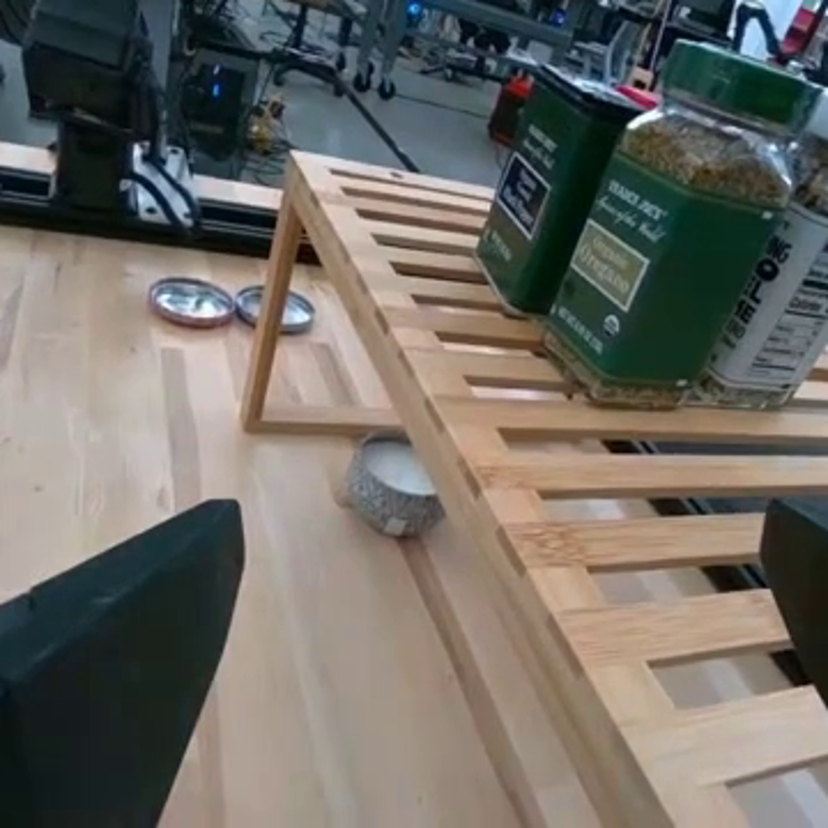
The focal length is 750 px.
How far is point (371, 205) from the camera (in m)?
0.345
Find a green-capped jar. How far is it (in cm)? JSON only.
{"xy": [688, 196], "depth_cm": 21.1}
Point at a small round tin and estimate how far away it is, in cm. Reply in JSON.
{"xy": [392, 481], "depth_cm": 40.6}
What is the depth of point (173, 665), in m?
0.085
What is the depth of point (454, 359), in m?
0.245
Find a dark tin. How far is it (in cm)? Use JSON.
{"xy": [562, 150], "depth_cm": 26.5}
